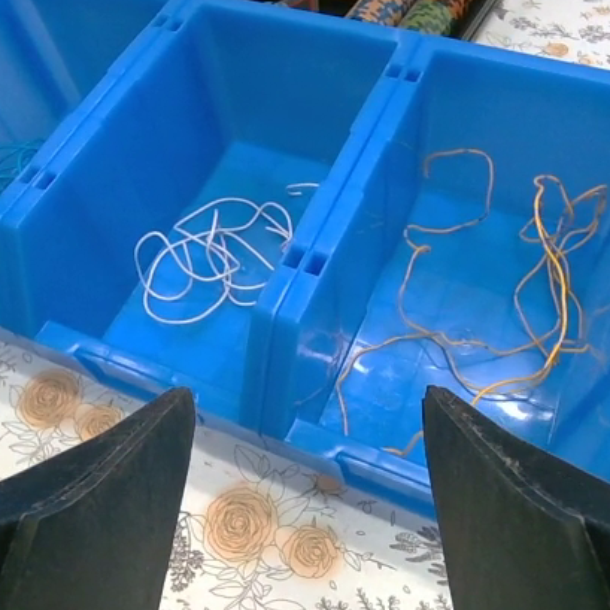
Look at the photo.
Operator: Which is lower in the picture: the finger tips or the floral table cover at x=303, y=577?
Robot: the floral table cover at x=303, y=577
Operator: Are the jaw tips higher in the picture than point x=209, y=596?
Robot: yes
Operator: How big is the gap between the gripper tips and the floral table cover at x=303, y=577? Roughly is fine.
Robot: 7 inches
